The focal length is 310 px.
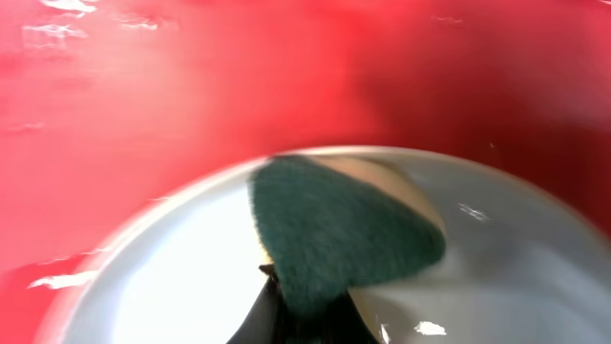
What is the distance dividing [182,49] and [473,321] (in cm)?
13.1

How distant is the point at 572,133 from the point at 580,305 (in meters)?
0.064

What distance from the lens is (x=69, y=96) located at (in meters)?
0.086

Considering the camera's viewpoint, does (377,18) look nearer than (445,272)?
Yes

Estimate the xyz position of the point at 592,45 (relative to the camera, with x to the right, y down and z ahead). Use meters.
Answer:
(0.080, -0.036, 0.086)

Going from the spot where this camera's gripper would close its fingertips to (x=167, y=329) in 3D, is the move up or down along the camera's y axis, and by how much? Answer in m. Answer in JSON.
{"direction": "down", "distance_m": 0.022}

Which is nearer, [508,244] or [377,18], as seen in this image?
[377,18]

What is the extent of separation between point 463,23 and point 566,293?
10.1 cm

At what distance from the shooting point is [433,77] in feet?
0.288

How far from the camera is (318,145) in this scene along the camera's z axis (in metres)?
0.092

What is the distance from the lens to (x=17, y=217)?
95 millimetres

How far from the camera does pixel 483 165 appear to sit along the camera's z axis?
0.095 metres

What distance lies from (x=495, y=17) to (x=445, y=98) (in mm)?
25

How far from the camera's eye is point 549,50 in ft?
0.284

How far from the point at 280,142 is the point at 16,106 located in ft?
0.245

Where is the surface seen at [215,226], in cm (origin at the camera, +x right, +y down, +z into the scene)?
(-2.9, 1.7, 9.7)

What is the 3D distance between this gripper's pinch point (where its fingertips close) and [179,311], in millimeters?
47

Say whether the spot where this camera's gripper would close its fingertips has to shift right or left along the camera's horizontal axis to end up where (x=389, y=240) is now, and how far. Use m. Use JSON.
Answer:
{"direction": "right", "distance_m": 0.026}

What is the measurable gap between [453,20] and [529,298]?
0.099 m

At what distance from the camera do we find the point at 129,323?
10.9 cm

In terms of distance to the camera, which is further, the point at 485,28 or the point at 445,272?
the point at 445,272

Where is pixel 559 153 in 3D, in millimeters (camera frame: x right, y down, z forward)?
(78, -6, 95)

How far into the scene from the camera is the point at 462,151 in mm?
94

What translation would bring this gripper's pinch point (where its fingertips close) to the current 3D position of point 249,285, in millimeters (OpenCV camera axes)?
(-18, 3, 7)

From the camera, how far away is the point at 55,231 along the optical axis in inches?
3.80
